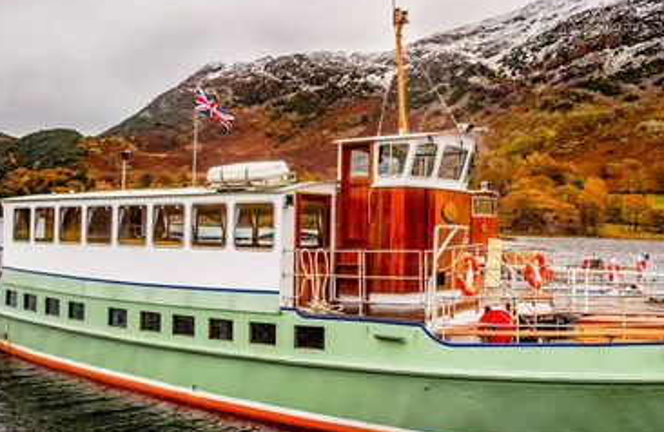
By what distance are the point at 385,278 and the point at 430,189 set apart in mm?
2066

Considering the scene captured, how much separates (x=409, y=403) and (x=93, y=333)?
8543 millimetres

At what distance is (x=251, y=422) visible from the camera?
1341 cm

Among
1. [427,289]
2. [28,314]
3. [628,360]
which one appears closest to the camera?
[628,360]

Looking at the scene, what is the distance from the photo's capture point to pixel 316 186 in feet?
43.4

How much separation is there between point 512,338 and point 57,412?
10.2 metres

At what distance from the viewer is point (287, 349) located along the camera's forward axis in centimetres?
1252

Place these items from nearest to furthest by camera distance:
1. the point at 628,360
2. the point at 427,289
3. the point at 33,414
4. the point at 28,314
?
the point at 628,360 < the point at 427,289 < the point at 33,414 < the point at 28,314

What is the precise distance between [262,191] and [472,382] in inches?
222

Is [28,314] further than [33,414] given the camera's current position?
Yes

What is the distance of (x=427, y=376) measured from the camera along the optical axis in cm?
1104

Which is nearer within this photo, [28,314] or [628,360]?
[628,360]

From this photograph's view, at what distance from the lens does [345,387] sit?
11985mm

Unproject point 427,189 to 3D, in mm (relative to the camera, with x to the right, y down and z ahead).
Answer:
(1924, -528, 12928)

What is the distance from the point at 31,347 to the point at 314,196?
10.3 meters

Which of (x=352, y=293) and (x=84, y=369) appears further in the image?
(x=84, y=369)

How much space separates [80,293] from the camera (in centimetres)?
1625

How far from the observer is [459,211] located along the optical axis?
1364 centimetres

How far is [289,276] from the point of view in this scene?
42.5 ft

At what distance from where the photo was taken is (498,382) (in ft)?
34.4

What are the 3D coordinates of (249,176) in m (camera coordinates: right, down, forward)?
(-1.73, -0.82, 13.70)

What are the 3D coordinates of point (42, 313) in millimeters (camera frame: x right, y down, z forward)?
(-7850, 2641, 17938)

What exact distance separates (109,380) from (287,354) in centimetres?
575
